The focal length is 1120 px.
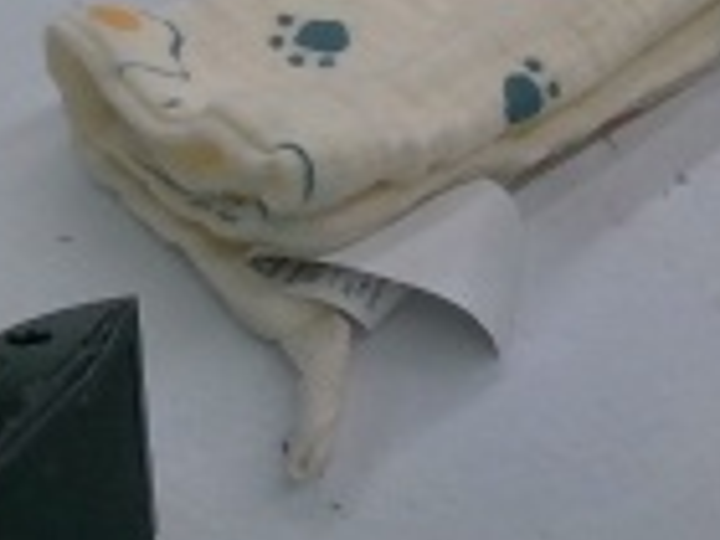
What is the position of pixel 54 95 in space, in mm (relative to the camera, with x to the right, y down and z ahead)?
(-61, -35, 231)

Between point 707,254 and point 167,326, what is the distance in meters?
0.101

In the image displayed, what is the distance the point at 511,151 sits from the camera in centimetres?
20.3

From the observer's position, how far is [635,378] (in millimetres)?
190

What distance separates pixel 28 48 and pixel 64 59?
4.3 cm

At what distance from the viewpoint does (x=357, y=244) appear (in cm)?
18.6

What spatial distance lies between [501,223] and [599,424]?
0.041m

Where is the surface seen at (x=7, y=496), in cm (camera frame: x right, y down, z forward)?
(-2.3, 1.5, 7.6)

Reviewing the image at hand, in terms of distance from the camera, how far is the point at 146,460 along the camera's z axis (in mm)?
102

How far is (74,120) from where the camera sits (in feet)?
0.696

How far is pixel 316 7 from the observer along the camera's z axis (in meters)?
0.218

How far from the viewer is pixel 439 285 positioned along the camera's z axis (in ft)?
0.605

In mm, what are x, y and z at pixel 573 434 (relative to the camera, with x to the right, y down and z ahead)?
(36, 27, 182)

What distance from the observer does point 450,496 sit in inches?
6.87

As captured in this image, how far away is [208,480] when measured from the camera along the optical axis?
0.175 meters

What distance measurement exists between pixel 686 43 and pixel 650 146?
0.023 metres
